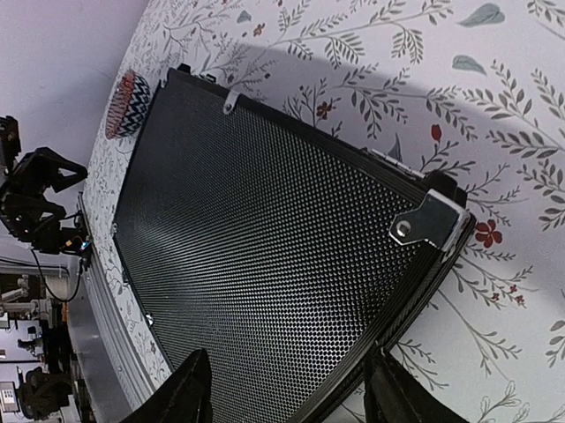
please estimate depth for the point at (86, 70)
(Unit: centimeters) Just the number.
66.0
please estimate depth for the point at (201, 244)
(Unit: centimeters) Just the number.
18.6
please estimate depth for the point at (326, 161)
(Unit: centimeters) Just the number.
13.1
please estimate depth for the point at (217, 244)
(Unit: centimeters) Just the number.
17.5
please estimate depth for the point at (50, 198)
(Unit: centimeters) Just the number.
74.9
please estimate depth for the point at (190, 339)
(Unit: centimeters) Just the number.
18.7
